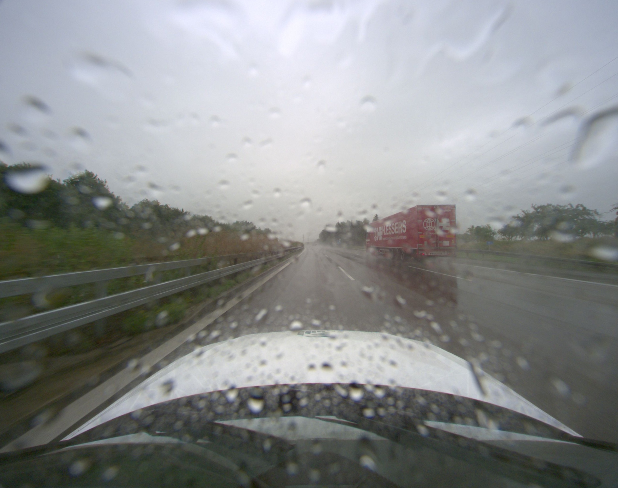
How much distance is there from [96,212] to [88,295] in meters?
37.0

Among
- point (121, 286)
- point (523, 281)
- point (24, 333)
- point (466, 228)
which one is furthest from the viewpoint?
point (466, 228)

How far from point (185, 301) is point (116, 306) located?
157 centimetres

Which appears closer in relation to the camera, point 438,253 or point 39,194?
point 438,253

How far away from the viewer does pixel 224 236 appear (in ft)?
37.2

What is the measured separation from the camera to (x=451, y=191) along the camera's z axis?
14.3m

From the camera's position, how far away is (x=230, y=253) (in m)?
10.9

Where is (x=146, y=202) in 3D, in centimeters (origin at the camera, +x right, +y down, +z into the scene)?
(-3030, -718, 4201)

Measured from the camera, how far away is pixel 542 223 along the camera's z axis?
101ft

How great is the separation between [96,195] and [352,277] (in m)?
39.7

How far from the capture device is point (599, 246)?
14.9m

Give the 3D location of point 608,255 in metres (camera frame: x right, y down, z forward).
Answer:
(17.06, 0.73, 13.39)

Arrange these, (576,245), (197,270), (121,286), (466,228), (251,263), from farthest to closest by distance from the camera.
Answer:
(576,245)
(466,228)
(251,263)
(197,270)
(121,286)

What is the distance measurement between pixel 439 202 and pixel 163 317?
15.2 m

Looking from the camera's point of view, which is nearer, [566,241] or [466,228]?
[466,228]

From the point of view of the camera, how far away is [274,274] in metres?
12.2

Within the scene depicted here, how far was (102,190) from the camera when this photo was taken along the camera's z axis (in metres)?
33.4

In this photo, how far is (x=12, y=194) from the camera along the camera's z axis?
76.4 feet

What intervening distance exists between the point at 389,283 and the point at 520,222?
3665cm

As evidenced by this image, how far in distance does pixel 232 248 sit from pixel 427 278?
11630 mm

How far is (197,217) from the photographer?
207 ft

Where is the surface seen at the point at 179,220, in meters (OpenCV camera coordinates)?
(-29.85, -4.84, 51.65)

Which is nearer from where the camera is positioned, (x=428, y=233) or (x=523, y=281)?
(x=523, y=281)
